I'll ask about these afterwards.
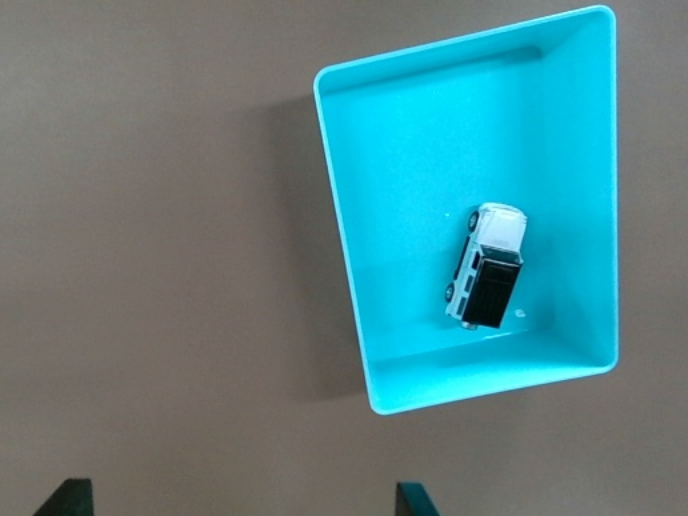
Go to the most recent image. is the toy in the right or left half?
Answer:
Right
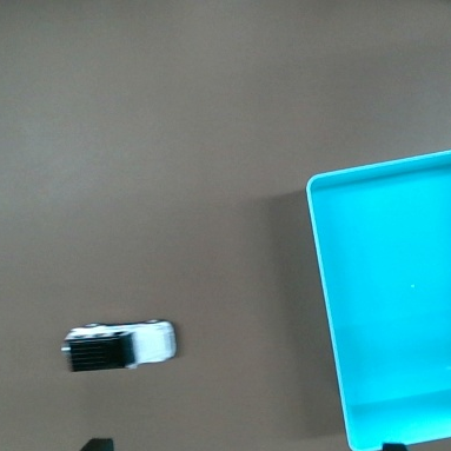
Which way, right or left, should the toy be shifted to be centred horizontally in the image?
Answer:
Right
